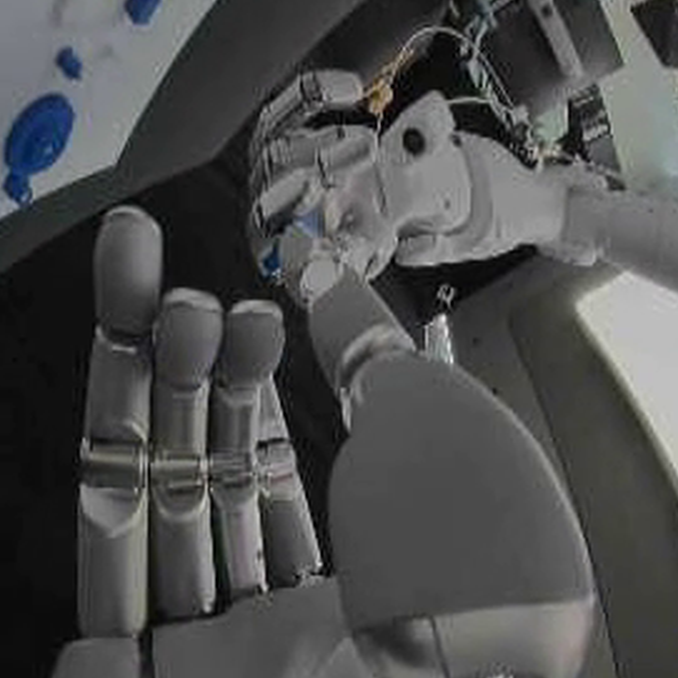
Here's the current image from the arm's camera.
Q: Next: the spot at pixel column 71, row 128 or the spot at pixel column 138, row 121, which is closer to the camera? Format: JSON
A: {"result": "spot at pixel column 71, row 128"}
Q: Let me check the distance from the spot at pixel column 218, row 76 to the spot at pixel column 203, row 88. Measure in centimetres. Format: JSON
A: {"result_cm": 2.6}
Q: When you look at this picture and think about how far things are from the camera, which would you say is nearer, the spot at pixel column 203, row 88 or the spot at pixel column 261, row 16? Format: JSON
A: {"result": "spot at pixel column 261, row 16"}
